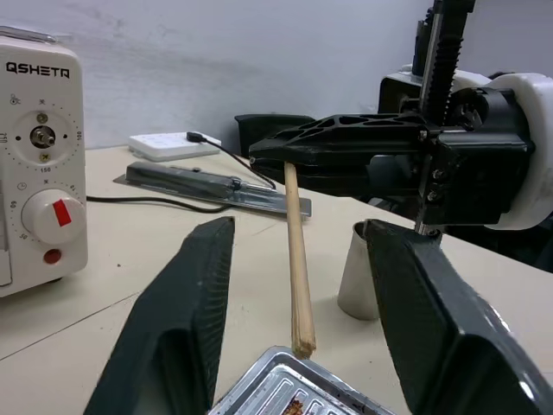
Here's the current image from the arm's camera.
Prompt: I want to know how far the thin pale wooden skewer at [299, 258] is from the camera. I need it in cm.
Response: 10.2 centimeters from the camera.

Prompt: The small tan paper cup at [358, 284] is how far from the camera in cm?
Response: 33.0 centimeters, roughly.

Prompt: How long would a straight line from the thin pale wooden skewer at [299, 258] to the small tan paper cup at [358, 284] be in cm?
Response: roughly 24.6 centimeters

